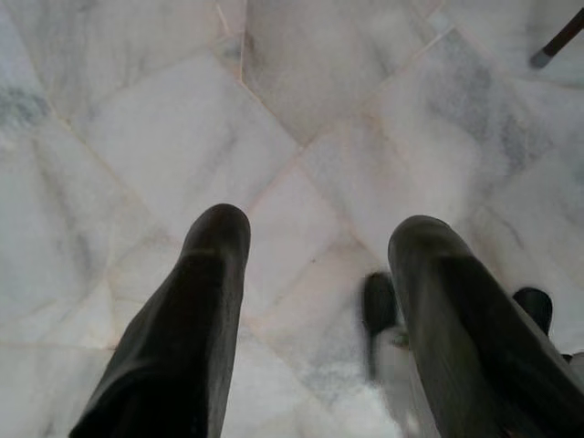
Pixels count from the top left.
The distance between the lens and the spot at <161, 156> is 685 mm.
The 3D distance between the spot at <238, 96> and the spot at <432, 19> comes to 371 mm.
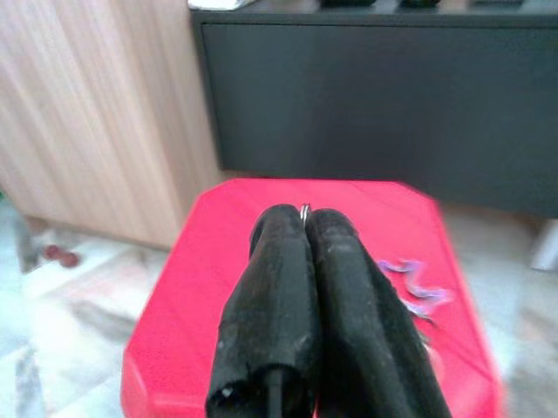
The distance between the lens and the spot at <207, 239> is 355 mm.
The 3D distance between the spot at <141, 230> and the spot at <126, 161> comes to 207 mm.
